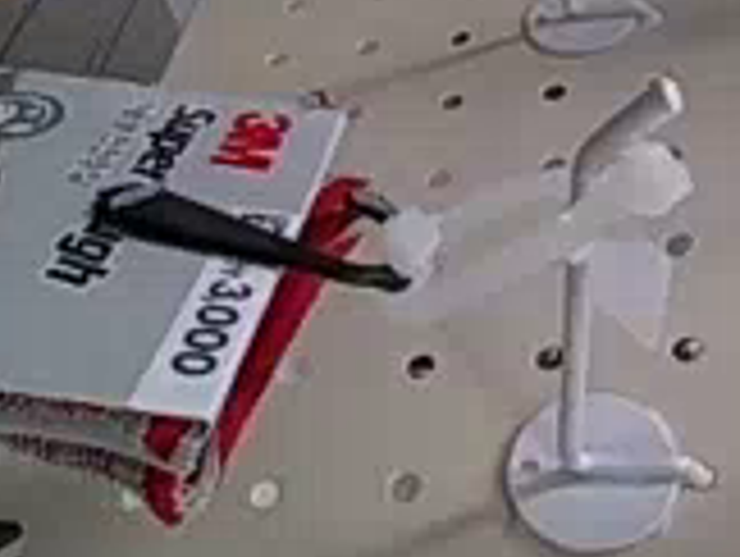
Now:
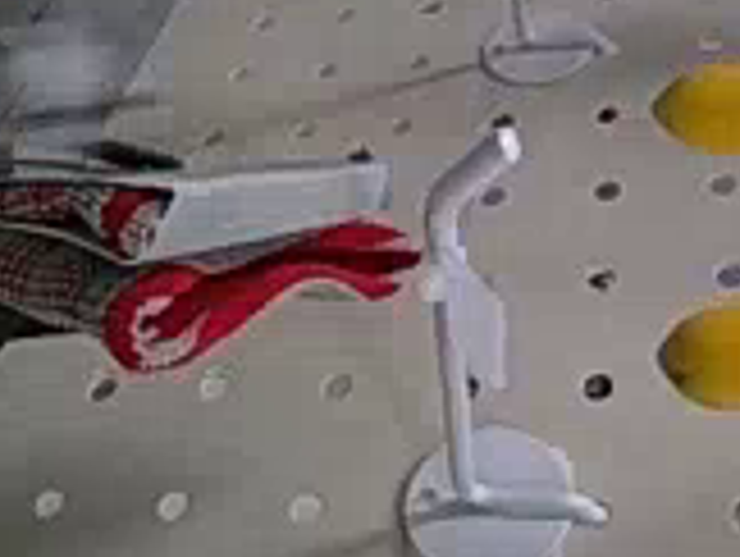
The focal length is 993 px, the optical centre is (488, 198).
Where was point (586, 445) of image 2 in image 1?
[681, 408]
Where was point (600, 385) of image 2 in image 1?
[691, 347]
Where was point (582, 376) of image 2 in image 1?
[670, 339]
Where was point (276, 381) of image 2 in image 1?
[356, 363]
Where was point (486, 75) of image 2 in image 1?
[530, 47]
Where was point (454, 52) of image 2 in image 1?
[494, 26]
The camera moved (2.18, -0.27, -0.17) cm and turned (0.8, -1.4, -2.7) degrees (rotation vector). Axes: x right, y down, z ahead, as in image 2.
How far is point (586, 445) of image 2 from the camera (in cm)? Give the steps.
Same point in image 1: (681, 408)
Lens distortion: small
With the camera's turn undone = (681, 408) rotated by (-0.8, 1.4, 2.7) degrees = (696, 433)
Parallax in x = 696 - 586 = 110 px
Pixels from centre = 696 - 488 = 208 px
Depth = (focal length · move right - pixels from centre · move ahead) / parallax = (993 · 2.18 - 208 · (-0.17)) / 110 = (2164.74 - (-35.36)) / 110 = 2200.1 / 110 = 20.0 cm
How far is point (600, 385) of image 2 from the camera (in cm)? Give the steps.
Same point in image 1: (691, 347)
Lens distortion: small
With the camera's turn undone = (691, 347) rotated by (-0.8, 1.4, 2.7) degrees = (709, 372)
Parallax in x = 709 - 600 = 109 px
Pixels from centre = 709 - 488 = 221 px
Depth = (focal length · move right - pixels from centre · move ahead) / parallax = (993 · 2.18 - 221 · (-0.17)) / 109 = (2164.74 - (-37.57)) / 109 = 2202.31 / 109 = 20.2 cm
